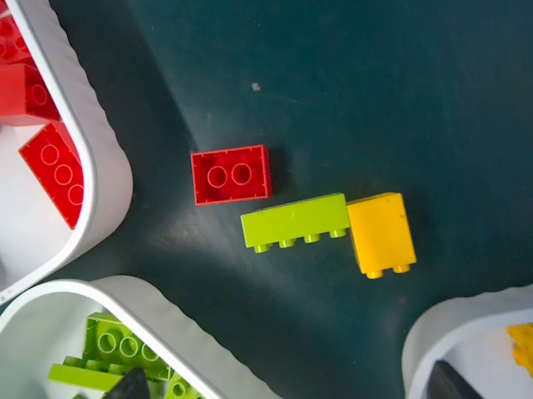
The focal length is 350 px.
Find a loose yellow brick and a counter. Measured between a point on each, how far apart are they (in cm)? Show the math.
Loose yellow brick: pixel (381, 233), depth ≈ 19.9 cm
Counter: pixel (481, 61), depth ≈ 22.2 cm
Difference across the image ≈ 12.2 cm
Depth difference = 22.2 - 19.9 = 2.3 cm
Total distance = √(difference across the image² + depth difference²) = √(12.2² + 2.3²) = 12.4 cm
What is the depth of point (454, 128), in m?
0.224
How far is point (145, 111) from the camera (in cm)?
25.0
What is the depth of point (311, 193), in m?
0.235
